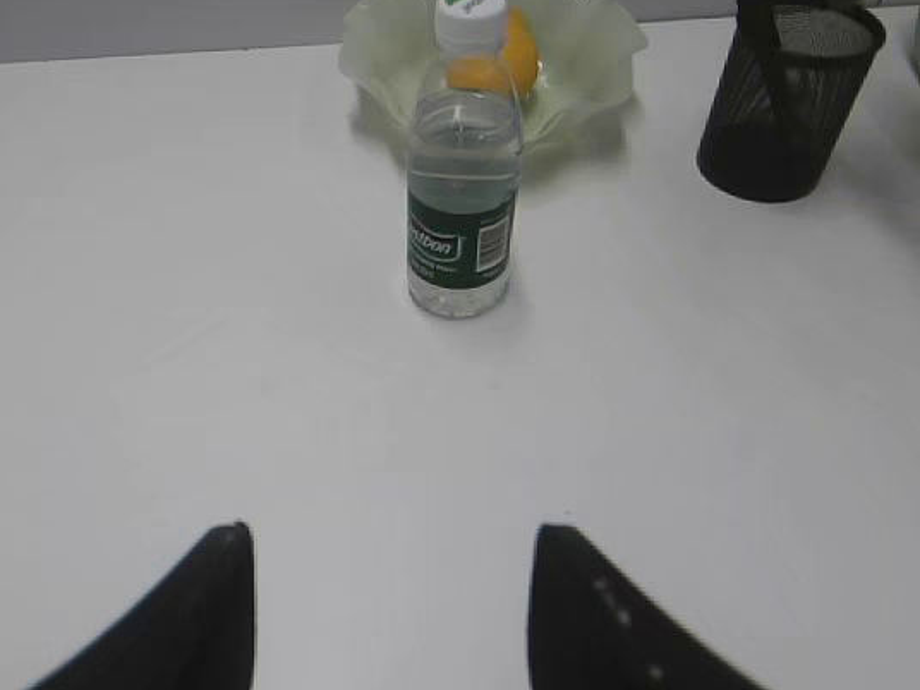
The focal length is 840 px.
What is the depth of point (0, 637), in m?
0.36
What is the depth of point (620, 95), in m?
0.55
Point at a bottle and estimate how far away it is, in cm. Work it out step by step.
Pixel: (464, 131)
Edge pixels: (407, 151), (519, 151)
Span in pixels = 519 - 407 = 112 px
Real span: about 5.4 cm
Depth = focal length * real span / span in pixels = 840 * 5.4 / 112 = 40.5 cm
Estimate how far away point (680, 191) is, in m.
0.55
